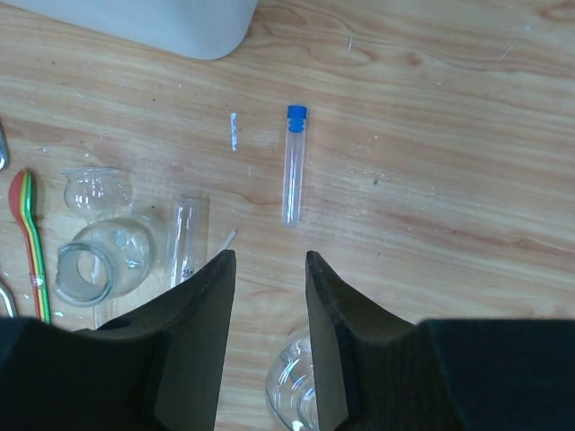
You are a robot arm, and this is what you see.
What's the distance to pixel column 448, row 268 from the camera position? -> 26.5 centimeters
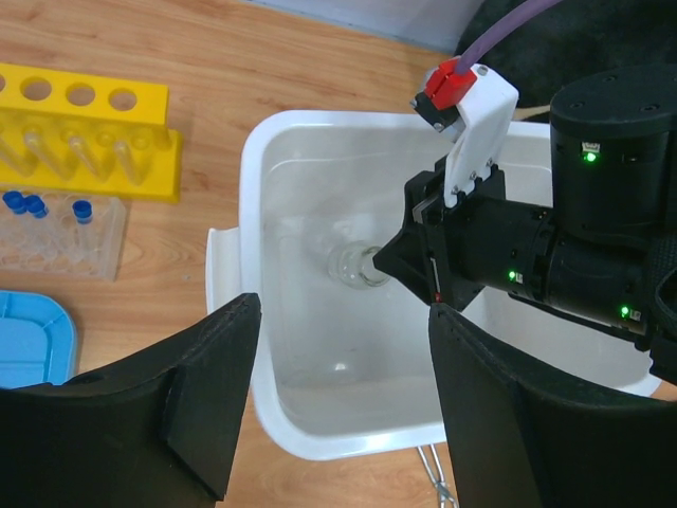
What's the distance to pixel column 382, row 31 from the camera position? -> 56.5 centimeters
